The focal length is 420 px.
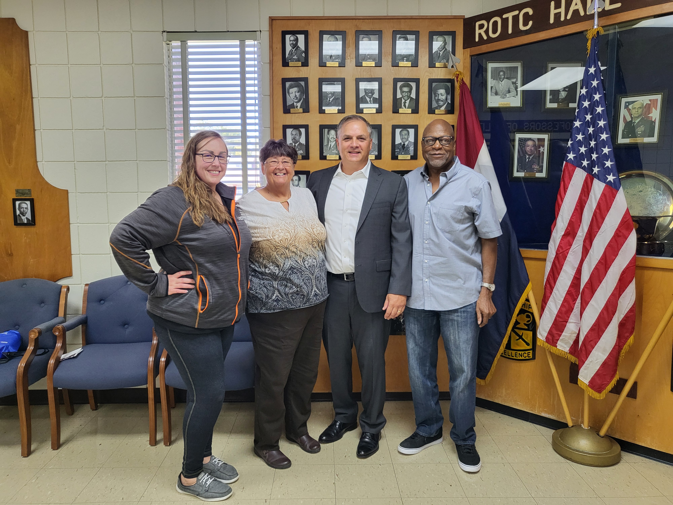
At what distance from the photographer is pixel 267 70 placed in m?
2.81

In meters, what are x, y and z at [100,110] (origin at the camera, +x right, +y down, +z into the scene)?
(-1.58, -0.95, 2.78)

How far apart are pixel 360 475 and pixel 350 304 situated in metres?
0.85

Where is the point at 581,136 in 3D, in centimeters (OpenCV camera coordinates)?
(129, -61, 219)

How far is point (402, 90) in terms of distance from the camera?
278cm

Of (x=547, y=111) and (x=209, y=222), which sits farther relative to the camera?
(x=547, y=111)

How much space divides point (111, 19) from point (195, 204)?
1.92 meters

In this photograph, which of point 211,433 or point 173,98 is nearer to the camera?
point 211,433

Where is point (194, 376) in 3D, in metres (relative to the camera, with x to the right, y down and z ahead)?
(-0.61, 0.53, 1.79)

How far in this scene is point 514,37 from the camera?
8.49 ft

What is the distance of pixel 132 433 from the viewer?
2.53 meters

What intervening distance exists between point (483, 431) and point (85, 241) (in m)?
2.87

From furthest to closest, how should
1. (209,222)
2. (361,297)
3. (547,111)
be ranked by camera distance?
(547,111), (361,297), (209,222)

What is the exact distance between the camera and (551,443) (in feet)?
7.77

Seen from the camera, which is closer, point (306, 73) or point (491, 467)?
point (491, 467)

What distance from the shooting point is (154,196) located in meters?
1.68

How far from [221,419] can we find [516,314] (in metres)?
1.95

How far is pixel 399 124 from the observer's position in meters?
2.81

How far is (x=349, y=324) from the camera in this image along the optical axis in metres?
2.26

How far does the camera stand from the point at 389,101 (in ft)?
9.20

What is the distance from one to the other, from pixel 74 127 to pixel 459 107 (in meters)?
2.55

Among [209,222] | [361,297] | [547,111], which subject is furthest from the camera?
[547,111]

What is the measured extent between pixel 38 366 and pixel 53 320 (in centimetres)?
29
